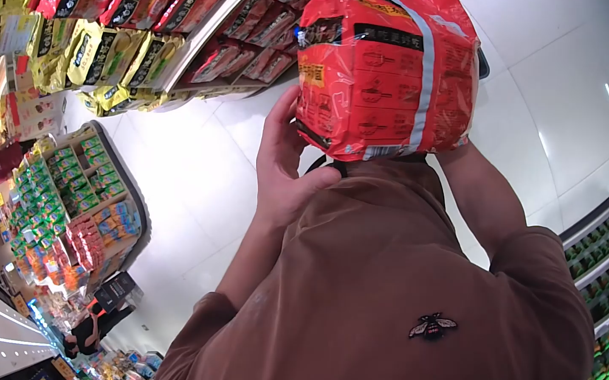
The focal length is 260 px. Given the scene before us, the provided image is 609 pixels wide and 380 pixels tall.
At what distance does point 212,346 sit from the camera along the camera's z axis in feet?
0.68

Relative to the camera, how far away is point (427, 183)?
1.454ft

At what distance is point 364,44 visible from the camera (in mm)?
171

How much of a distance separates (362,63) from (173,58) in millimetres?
718

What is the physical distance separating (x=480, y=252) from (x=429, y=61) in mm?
329

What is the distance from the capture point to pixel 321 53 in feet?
0.67

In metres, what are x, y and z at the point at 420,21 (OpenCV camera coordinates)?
(0.104, -0.154, 0.181)

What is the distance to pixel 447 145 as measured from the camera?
0.824 ft

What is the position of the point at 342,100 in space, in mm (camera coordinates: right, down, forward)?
(31, -72, 199)

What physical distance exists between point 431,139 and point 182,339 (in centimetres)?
36.4

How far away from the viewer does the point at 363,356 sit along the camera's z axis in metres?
0.15

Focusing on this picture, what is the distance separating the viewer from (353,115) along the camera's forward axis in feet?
0.65

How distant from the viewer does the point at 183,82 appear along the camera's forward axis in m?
0.78

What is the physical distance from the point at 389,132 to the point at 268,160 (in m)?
0.13

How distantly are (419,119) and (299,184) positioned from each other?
13.2cm

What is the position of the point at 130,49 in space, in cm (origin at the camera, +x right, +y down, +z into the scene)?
(-46.6, -40.3, 52.3)

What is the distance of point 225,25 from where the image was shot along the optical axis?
67.4 cm
